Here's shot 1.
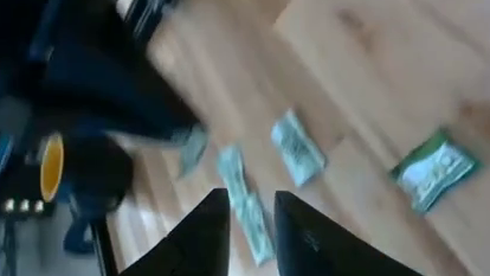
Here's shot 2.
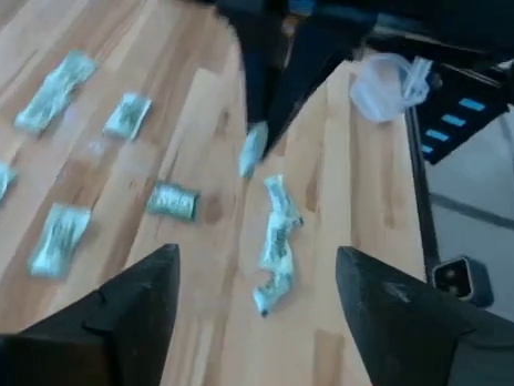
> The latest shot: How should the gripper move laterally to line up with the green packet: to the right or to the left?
left
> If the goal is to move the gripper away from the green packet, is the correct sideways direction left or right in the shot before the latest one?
left
